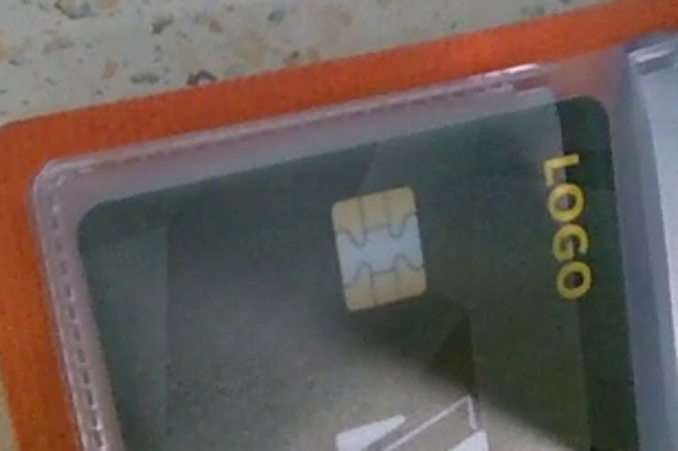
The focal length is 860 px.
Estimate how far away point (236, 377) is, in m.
0.087
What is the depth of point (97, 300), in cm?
8.5
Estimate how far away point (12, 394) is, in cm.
9.4
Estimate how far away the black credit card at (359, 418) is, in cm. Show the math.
True size ≈ 5.4 cm
Endpoints: (125, 439), (629, 395)
Apparent size = √((629 − 125)² + (439 − 395)²) = 506 px
Depth = focal length × true size / apparent size = 860 × 5.4 / 506 = 9.2 cm
